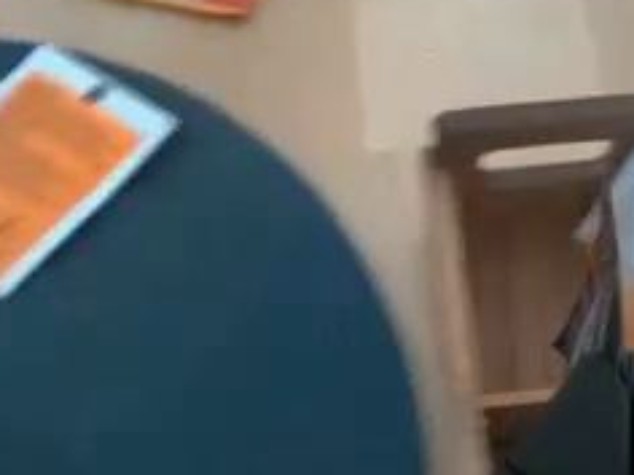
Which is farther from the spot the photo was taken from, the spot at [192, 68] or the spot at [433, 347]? Farther: the spot at [192, 68]
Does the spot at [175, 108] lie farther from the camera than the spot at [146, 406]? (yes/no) Yes.
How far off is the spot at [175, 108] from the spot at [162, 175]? About 3.0 centimetres, straight-line.
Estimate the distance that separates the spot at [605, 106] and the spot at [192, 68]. roughly 17.3 centimetres
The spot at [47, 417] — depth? 28.7 centimetres.
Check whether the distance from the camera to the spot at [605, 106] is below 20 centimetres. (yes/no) No.
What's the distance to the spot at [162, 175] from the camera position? Looks like 32.9 centimetres.
